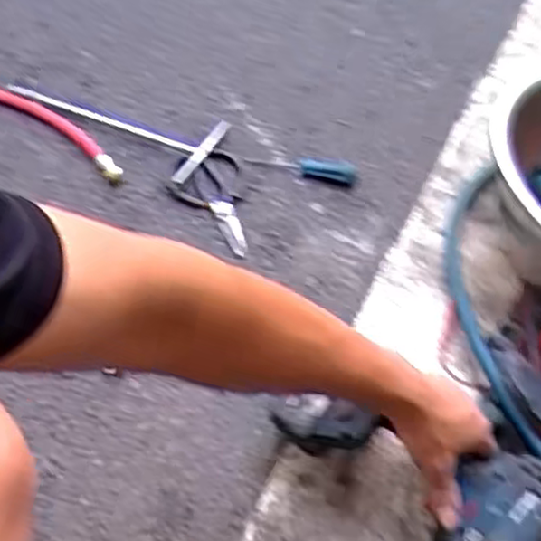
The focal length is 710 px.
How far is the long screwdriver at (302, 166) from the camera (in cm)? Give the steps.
Opposite edges: (241, 158), (354, 185)
Actual size across the line of sight ≈ 15.5 cm
Size in the image = √((354 - 241)² + (185 - 158)²) = 116 px
Distance from the camera = focal length · actual size / size in the image = 710 · 15.5 / 116 = 94.9 cm
